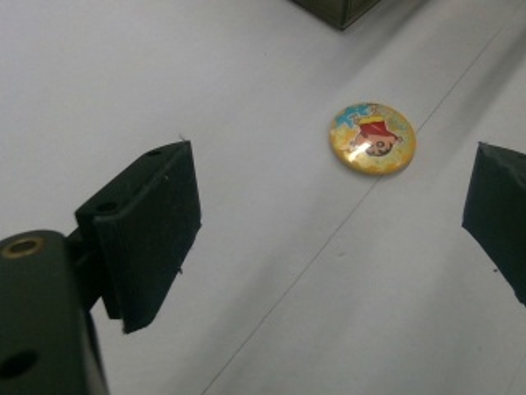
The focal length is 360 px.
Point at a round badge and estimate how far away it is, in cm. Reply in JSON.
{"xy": [373, 135], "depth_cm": 18.1}
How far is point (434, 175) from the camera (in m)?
0.18
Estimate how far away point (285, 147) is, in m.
0.18
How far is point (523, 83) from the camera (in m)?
0.21
